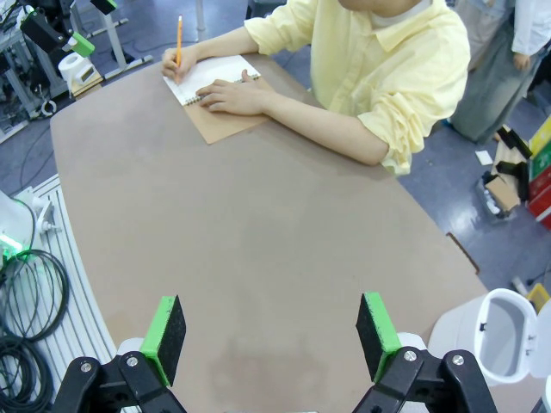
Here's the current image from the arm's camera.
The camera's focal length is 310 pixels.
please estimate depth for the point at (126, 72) Looks like 82.1 inches.
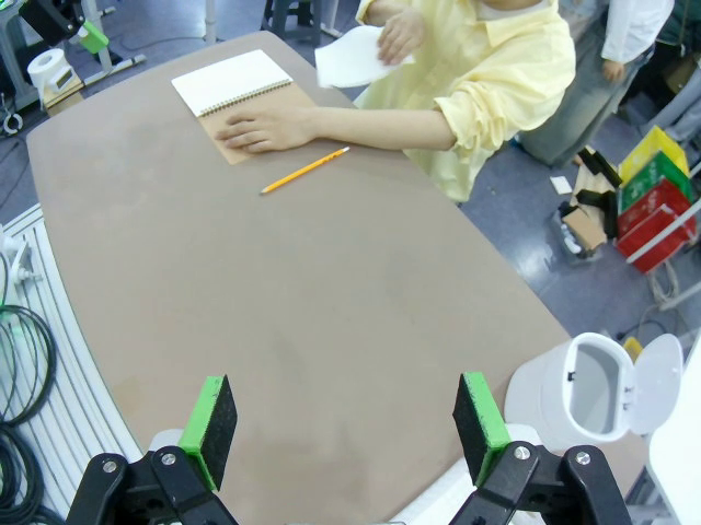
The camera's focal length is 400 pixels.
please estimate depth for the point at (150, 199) Looks like 21.9 inches.
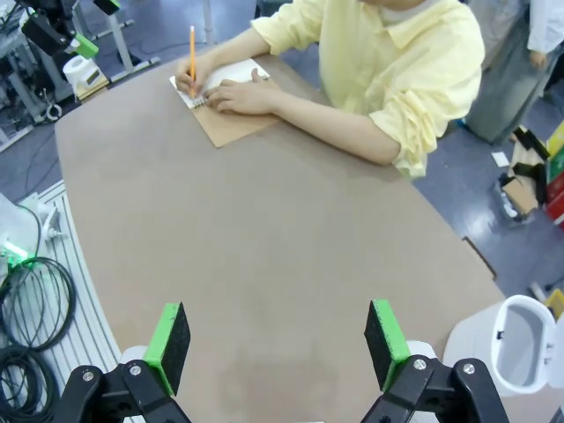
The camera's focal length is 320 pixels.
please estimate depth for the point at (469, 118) Looks like 75.0 inches.
